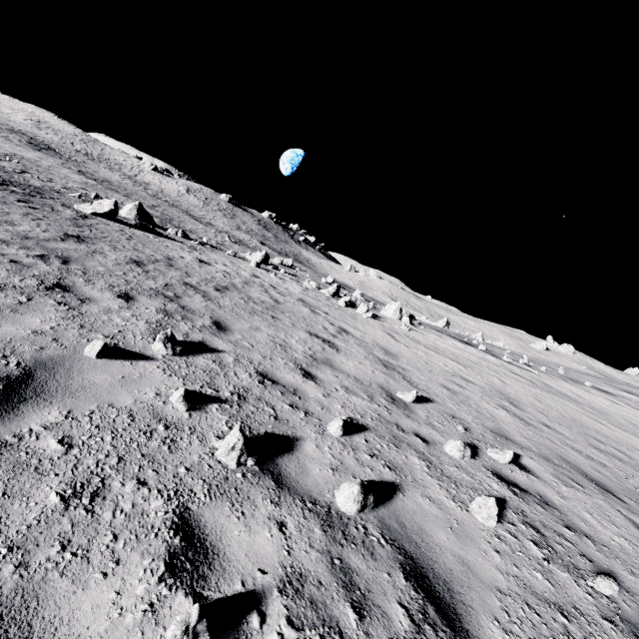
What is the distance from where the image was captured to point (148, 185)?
7069 centimetres

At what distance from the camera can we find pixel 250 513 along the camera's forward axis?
2680 millimetres

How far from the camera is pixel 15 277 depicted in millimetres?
5516

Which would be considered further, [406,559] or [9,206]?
[9,206]

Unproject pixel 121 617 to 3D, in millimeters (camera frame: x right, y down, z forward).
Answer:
(-1079, 1622, 1739)

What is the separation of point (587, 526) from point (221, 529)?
524 cm

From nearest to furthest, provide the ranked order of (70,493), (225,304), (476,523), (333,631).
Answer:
(333,631) < (70,493) < (476,523) < (225,304)

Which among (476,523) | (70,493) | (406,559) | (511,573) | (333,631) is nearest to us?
(333,631)

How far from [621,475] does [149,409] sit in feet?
32.6

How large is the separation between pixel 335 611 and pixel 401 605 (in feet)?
1.88

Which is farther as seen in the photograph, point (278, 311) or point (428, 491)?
point (278, 311)

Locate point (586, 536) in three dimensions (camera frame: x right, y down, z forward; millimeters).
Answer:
(3602, 2928, 4309)

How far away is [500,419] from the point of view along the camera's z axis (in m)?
7.95

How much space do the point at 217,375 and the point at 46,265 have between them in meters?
5.01

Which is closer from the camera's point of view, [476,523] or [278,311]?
[476,523]

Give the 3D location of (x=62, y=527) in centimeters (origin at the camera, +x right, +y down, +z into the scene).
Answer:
(-165, 134, 205)

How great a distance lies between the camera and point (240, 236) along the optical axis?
2421 inches

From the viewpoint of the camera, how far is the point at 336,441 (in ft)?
14.0

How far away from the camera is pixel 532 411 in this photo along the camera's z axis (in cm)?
982

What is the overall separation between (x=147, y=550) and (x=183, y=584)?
13.1 inches

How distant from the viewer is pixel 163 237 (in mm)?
19531

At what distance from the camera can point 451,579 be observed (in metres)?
2.81

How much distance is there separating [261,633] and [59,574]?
121 cm
